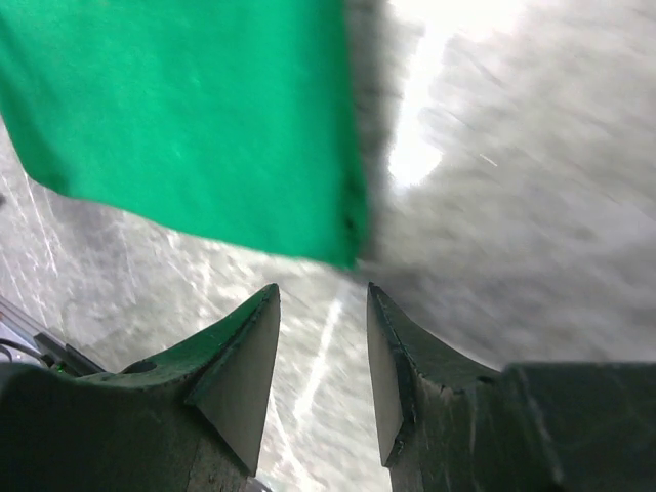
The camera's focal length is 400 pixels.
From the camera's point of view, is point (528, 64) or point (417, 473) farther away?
point (528, 64)

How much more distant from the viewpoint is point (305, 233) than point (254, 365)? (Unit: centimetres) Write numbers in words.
three centimetres

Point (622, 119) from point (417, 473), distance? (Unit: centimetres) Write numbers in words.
eight centimetres

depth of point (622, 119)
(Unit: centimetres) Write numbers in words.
nine centimetres

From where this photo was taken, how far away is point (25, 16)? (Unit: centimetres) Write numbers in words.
eighteen centimetres

